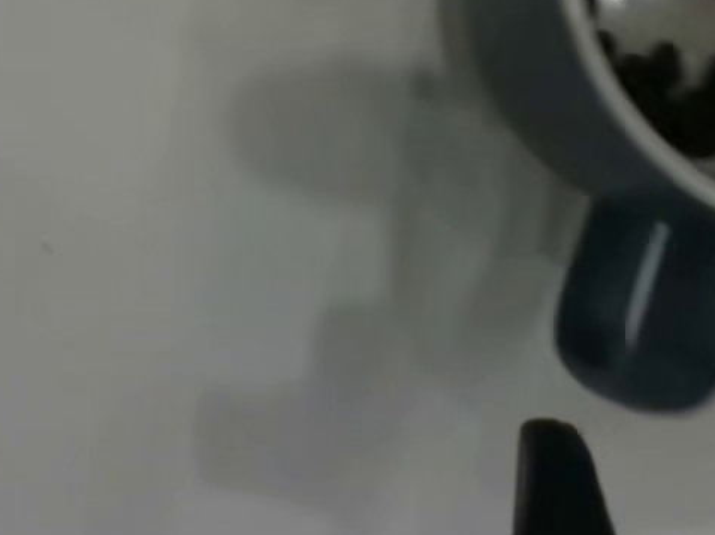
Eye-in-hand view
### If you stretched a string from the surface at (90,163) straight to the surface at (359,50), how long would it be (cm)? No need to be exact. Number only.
7

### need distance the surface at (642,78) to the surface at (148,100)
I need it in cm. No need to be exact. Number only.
11

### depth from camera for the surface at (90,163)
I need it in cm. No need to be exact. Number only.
21

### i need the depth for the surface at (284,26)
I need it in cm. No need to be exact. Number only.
20

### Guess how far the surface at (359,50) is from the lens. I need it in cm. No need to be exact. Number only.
20

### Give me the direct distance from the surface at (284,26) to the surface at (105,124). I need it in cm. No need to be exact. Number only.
5

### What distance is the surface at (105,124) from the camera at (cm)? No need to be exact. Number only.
21

